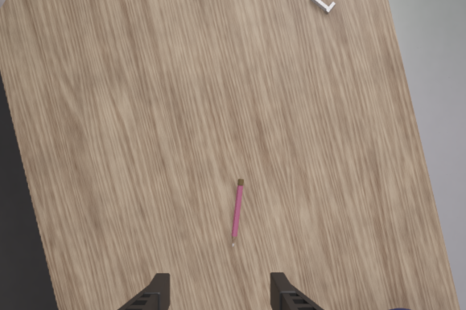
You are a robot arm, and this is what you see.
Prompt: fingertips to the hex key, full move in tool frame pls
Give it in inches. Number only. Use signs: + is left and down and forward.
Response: [-5.6, -11.7, +9.5]

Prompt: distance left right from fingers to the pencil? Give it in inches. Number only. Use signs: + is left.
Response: -0.9

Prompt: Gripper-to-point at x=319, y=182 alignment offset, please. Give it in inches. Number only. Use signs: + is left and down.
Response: [-5.5, -1.9]

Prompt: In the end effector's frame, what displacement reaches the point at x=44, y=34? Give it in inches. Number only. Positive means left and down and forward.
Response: [+9.6, -10.1, +9.8]

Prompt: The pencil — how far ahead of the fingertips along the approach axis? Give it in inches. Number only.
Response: 9.4

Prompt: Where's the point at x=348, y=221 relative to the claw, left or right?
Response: right

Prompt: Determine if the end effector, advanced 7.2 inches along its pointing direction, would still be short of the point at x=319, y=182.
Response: Yes.

